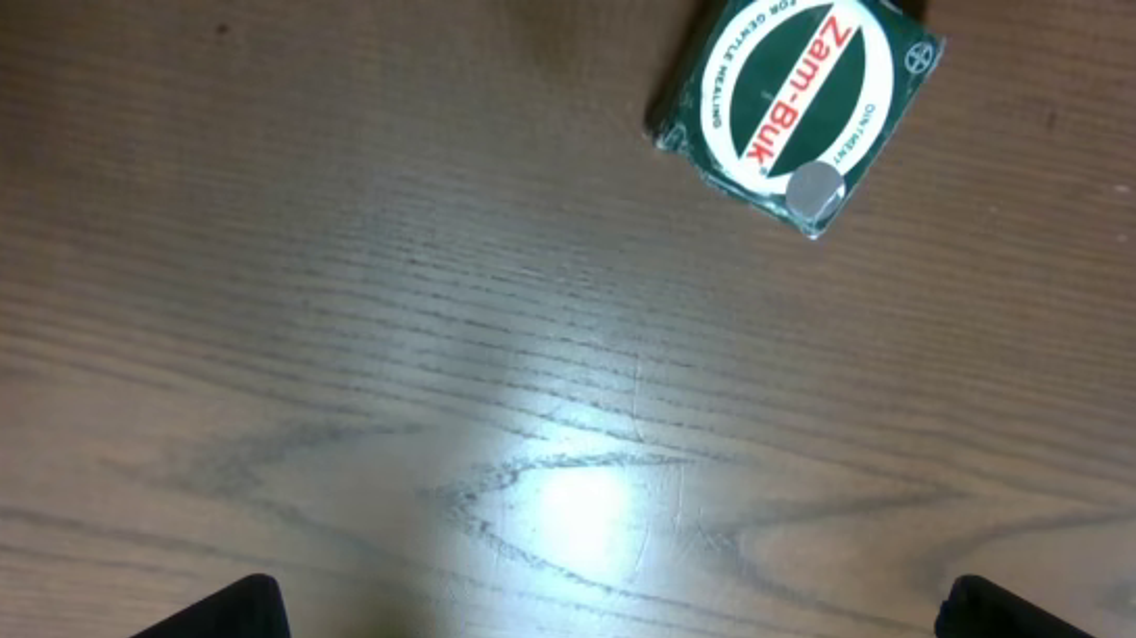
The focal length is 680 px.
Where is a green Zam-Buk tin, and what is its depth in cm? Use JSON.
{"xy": [807, 69], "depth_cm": 18.7}
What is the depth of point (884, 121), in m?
0.193
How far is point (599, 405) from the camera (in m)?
0.260
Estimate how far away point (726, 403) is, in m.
0.261
